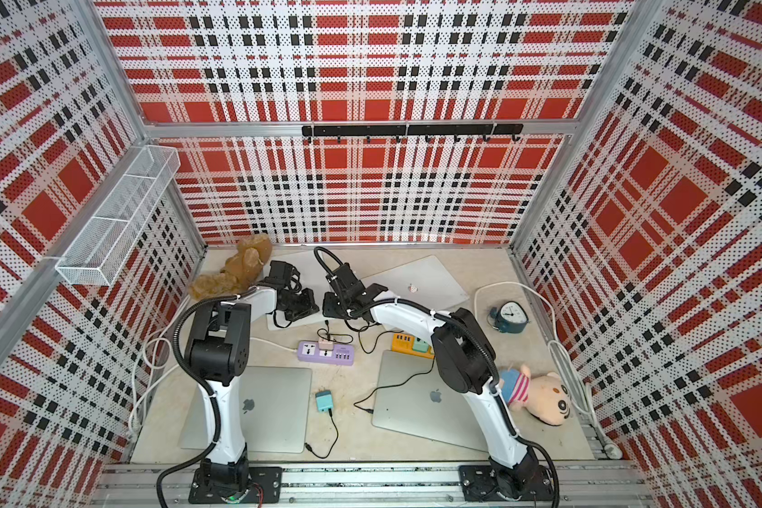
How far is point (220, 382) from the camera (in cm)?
57.8
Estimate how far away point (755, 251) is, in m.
0.544
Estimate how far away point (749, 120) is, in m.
0.550
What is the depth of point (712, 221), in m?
0.606
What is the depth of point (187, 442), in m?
0.812
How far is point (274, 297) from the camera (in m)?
0.772
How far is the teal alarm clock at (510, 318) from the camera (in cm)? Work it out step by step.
Opposite edges: (495, 326), (524, 309)
True size ≈ 9.9 cm
Size in the image = √((524 − 495)² + (326 − 309)²) = 34 px
Focal length ≈ 330 px
Depth = focal length × true size ÷ size in the image = 330 × 9.9 ÷ 34 = 96.1 cm
